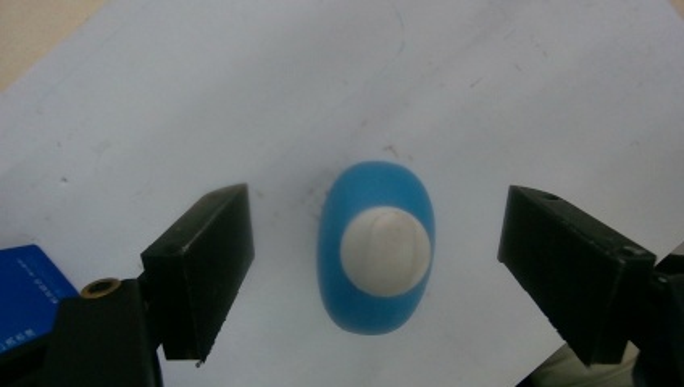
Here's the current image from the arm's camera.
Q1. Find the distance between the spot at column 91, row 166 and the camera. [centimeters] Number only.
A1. 30.8

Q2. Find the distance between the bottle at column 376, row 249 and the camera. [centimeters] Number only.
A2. 11.9

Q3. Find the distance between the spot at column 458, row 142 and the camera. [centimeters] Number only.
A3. 31.3

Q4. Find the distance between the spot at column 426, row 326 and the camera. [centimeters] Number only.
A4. 31.7

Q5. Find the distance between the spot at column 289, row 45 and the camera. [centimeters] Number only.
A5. 30.8

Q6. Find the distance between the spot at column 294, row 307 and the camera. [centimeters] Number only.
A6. 31.4

